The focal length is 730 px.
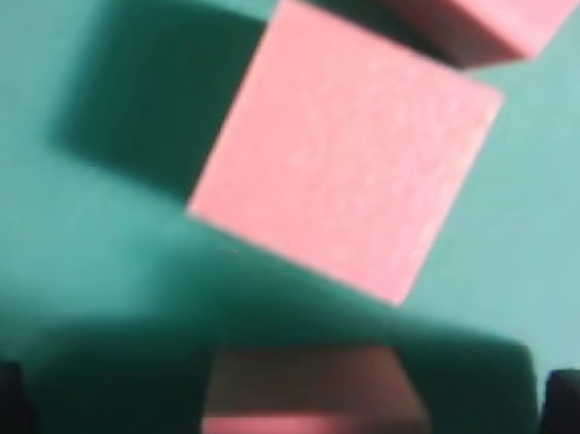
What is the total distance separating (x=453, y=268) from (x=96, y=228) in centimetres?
6.0

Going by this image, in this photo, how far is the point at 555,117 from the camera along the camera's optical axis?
123 millimetres

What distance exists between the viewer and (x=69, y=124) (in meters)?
0.119

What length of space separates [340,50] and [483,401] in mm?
71

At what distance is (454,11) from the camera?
0.311ft

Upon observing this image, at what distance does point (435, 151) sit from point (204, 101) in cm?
4.4

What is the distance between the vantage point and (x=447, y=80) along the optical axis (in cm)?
9.0

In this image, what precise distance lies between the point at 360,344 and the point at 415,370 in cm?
1.1

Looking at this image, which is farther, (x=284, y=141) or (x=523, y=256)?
(x=523, y=256)

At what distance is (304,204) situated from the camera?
91mm

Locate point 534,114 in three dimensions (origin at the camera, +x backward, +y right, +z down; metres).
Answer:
(-0.123, 0.041, -0.017)

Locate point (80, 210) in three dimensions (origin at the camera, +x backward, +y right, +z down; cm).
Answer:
(-12.1, -3.4, -0.1)

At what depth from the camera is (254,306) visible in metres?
0.124

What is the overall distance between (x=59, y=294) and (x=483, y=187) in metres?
0.073

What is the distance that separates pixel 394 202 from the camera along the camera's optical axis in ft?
0.301

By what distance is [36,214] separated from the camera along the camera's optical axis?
0.121 meters

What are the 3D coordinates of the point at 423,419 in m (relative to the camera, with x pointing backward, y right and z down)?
(-0.097, 0.017, 0.027)

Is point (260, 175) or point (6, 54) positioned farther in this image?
point (6, 54)

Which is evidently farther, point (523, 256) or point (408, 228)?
point (523, 256)

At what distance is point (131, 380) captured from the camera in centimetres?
12.5

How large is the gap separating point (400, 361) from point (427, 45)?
5.4 centimetres
